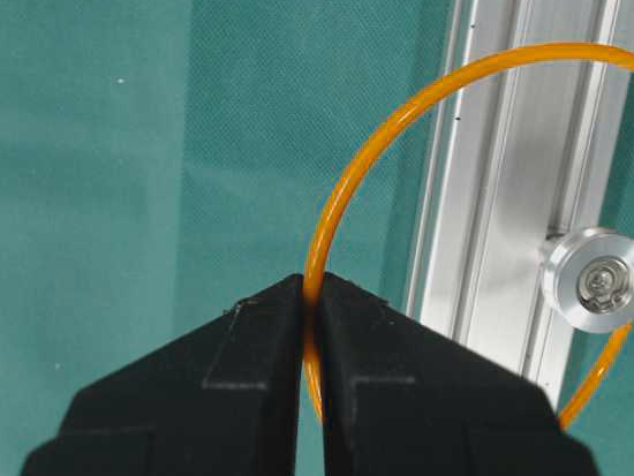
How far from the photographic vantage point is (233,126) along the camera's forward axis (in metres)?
0.290

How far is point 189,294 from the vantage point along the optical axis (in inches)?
11.95

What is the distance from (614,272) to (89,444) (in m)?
0.212

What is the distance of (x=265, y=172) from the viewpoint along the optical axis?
0.968 feet

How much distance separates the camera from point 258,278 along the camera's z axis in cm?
30.4

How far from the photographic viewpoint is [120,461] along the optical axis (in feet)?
0.223

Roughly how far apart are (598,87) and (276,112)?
0.119 metres

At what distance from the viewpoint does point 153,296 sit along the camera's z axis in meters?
0.302

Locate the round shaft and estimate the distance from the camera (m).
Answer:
(598,279), 0.245 m

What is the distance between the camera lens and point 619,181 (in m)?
0.308

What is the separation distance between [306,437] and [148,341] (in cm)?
7.7

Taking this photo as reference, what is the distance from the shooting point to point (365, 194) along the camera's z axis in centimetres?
30.1

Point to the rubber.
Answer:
[394, 126]

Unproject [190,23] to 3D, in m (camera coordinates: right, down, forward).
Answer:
(-0.047, -0.079, 0.280)

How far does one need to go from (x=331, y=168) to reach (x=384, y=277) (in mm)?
50

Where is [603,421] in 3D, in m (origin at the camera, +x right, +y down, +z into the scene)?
(0.127, 0.082, 0.331)
